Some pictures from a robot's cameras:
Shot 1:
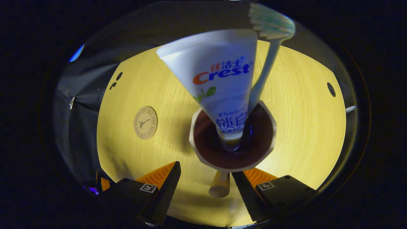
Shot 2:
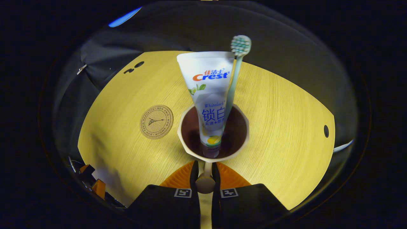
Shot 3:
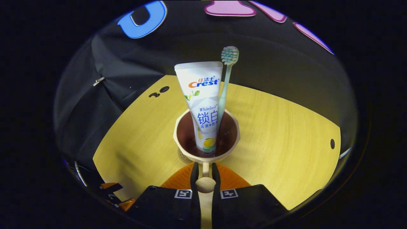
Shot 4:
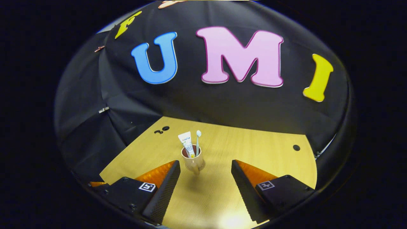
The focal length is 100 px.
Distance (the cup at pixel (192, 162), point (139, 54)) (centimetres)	69
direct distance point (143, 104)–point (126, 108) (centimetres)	18
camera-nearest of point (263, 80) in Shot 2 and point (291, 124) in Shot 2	point (291, 124) in Shot 2
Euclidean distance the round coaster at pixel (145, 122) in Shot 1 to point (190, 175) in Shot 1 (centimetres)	18
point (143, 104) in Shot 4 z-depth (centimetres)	66
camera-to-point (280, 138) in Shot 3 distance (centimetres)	22
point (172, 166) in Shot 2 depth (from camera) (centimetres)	18
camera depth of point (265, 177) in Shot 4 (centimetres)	8
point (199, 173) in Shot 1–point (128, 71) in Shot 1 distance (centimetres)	48
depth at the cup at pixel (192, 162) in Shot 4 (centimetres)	33
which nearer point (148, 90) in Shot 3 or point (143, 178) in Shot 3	point (143, 178) in Shot 3
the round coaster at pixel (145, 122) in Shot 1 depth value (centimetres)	23
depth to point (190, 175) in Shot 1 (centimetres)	18
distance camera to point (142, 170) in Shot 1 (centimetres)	21
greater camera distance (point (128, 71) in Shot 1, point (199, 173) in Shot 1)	point (128, 71) in Shot 1
